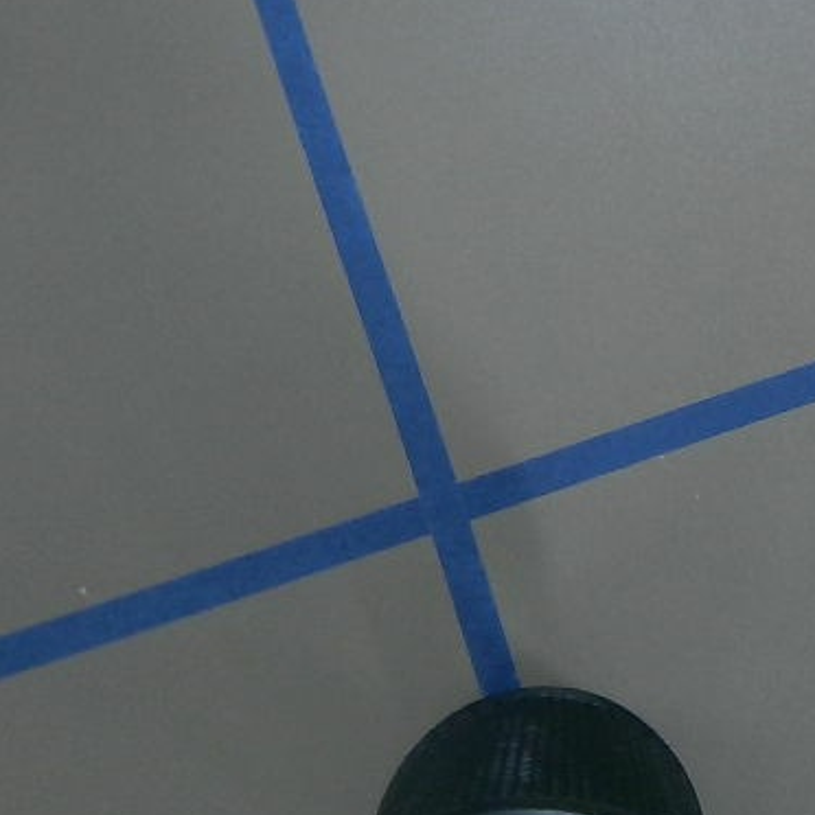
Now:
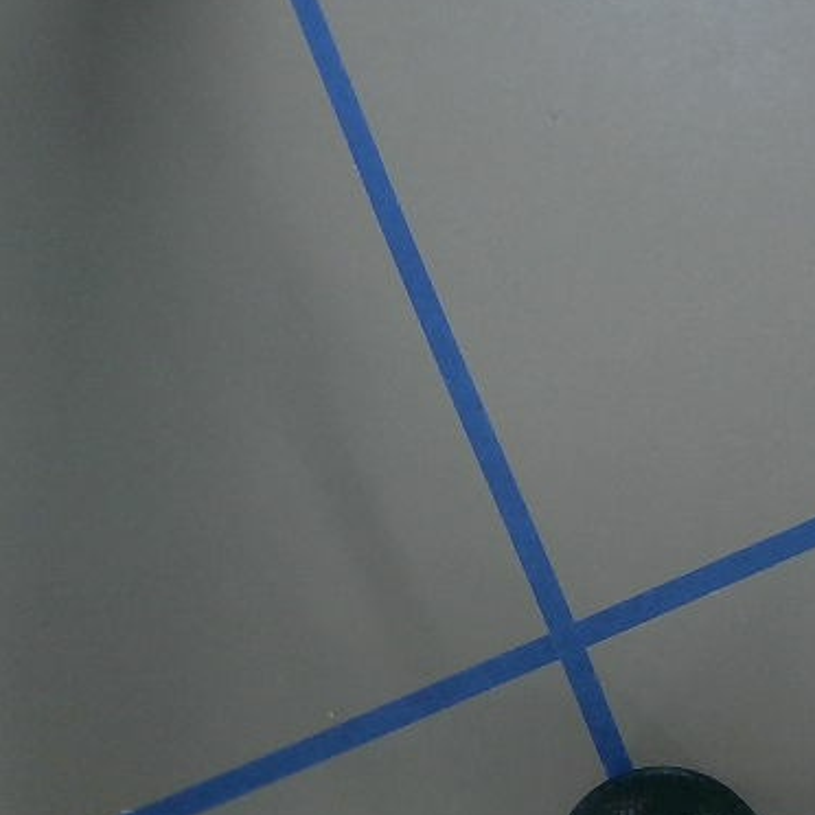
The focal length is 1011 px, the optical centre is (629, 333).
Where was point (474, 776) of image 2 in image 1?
[289, 691]
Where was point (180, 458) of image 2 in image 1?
out of view
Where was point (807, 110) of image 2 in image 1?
out of view
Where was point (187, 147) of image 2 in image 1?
out of view
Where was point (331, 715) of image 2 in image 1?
[83, 588]
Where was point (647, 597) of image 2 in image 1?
[564, 454]
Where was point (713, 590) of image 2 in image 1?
[658, 452]
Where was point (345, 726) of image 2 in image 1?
[101, 606]
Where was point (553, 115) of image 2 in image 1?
out of view
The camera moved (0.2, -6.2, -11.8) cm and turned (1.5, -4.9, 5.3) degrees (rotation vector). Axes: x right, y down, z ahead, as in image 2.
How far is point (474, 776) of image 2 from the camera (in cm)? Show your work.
In image 1: (289, 691)
Lens distortion: small
Corrected for the turn = (289, 691) rotated by (-1.5, 4.9, -5.3) degrees = (415, 738)
Disparity in x = 415 - 474 = -59 px
Pixels from centre = 415 - 629 = -214 px
Depth = (focal length * move right - pixels from centre * move ahead) / disparity = (1011 * 0.2 - (-214) * (-11.8)) / (-59) = (202.2 - 2525.2) / (-59) = -2323 / (-59) = 39.4 cm
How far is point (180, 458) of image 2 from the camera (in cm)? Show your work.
In image 1: out of view, so can't triangulate
Depth by eye: about 40.5 cm
